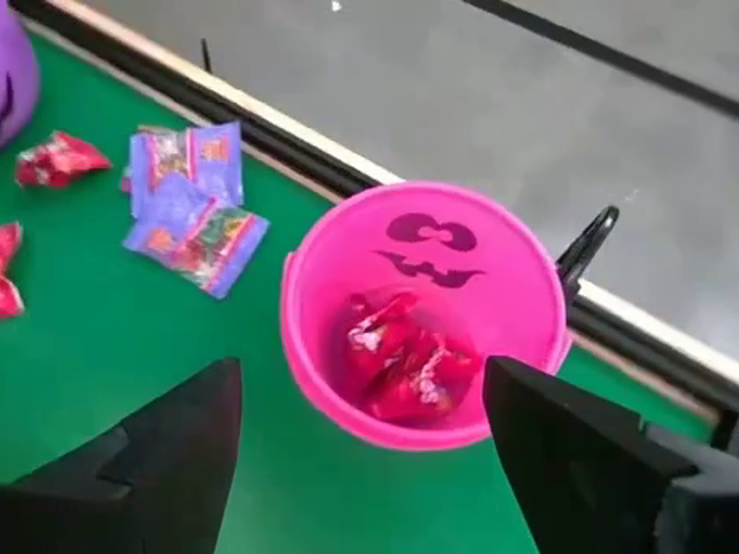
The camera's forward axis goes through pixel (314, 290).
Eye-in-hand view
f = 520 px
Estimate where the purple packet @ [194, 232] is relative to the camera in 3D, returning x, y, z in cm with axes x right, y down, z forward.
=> (-10.2, -4.6, 41.9)
